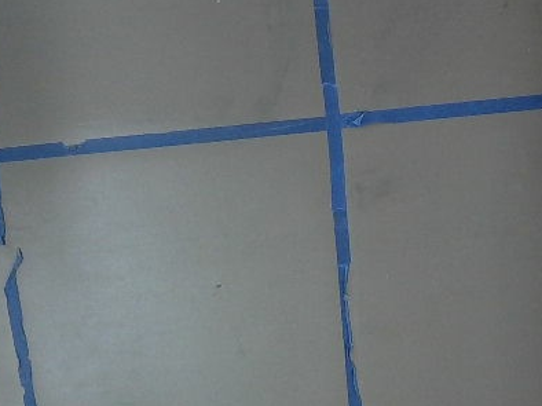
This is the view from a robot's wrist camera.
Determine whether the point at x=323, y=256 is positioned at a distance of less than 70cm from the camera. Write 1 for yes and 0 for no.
1
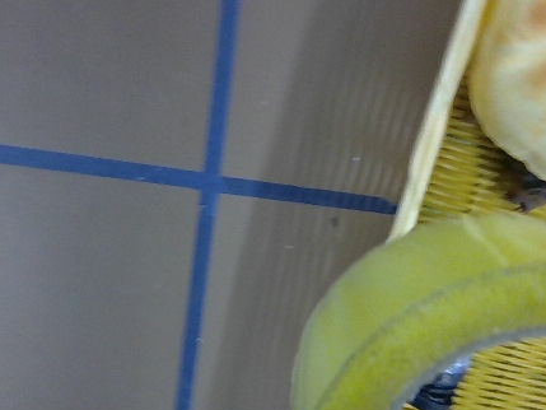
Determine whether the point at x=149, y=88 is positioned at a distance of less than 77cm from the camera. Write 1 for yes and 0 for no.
1
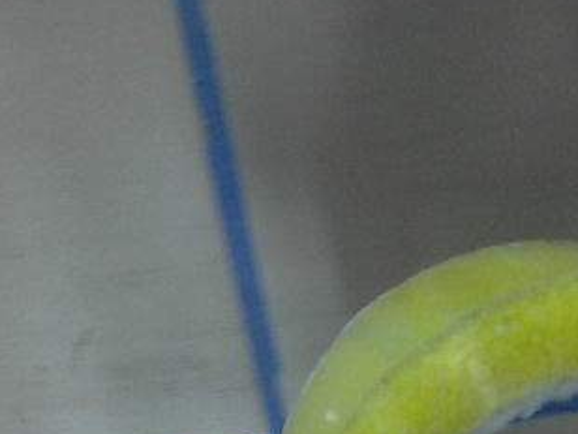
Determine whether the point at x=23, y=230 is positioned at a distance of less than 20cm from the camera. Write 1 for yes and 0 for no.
0
